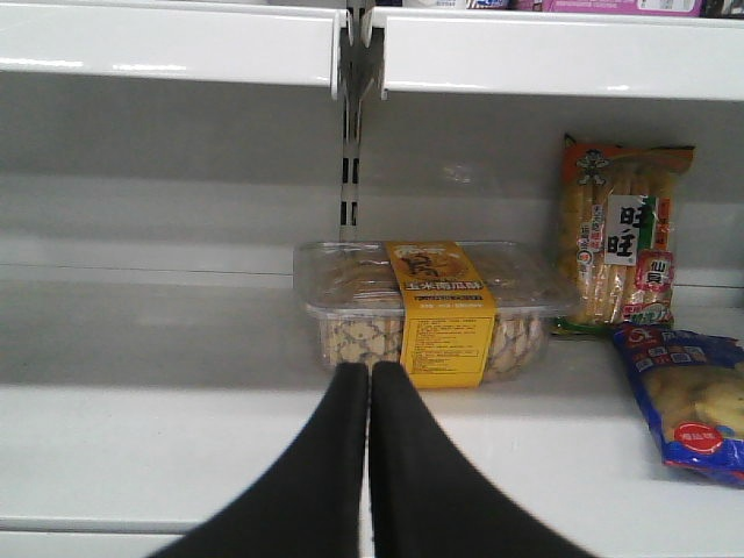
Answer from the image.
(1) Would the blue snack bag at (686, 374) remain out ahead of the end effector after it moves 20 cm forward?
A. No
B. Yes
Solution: B
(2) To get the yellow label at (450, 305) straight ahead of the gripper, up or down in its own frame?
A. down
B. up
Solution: A
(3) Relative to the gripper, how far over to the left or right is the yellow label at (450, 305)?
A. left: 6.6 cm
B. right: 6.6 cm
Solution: B
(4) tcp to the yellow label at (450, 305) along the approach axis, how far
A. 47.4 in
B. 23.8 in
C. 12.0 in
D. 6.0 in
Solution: C
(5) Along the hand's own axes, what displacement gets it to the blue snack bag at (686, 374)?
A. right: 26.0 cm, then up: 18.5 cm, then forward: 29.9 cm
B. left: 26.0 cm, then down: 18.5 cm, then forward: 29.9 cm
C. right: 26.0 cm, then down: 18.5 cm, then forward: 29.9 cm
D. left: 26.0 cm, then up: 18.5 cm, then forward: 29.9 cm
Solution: C
